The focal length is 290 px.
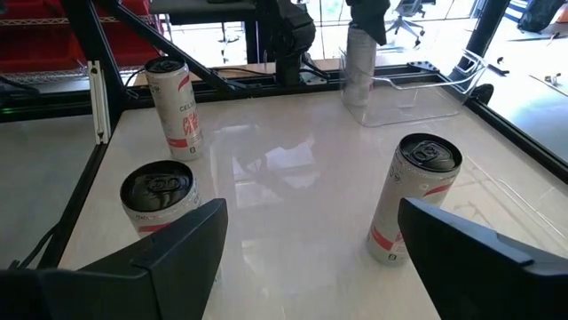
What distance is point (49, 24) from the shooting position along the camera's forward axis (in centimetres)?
256.9

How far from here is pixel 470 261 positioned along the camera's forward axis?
0.230ft

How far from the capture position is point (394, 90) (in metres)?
0.68

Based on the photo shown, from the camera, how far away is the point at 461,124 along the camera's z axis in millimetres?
571

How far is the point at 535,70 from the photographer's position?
9.184 feet

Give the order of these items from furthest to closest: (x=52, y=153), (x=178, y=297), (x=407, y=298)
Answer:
(x=52, y=153) → (x=407, y=298) → (x=178, y=297)

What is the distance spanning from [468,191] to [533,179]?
123mm

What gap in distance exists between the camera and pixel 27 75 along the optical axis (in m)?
2.25

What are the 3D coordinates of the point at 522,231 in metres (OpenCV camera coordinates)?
(0.313, 0.096, 0.383)

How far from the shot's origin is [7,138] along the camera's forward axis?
1.751ft

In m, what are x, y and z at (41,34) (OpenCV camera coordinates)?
(-2.210, -1.119, 2.526)

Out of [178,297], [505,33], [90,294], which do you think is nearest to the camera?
[90,294]

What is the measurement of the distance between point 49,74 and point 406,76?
2735 mm

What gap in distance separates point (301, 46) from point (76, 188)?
0.47 meters

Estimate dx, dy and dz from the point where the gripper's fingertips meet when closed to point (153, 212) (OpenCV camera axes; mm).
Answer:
(-109, 19, 98)

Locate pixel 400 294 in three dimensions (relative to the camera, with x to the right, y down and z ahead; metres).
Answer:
(0.124, 0.149, 0.318)

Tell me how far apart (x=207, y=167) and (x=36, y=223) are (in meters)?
0.24

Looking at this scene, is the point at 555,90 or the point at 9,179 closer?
the point at 9,179

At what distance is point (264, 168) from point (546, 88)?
3150 millimetres

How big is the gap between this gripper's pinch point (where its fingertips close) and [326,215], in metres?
0.30

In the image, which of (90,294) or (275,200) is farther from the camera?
(275,200)

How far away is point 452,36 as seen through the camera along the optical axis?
315.6 cm

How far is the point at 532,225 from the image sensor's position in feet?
1.28

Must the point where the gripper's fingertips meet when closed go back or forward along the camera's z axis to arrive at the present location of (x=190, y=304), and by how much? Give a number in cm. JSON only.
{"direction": "back", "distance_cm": 3.3}

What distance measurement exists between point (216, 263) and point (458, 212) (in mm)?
412

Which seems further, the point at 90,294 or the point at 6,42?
the point at 6,42

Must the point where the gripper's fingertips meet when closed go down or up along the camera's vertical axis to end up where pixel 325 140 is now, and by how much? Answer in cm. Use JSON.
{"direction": "up", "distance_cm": 5.4}
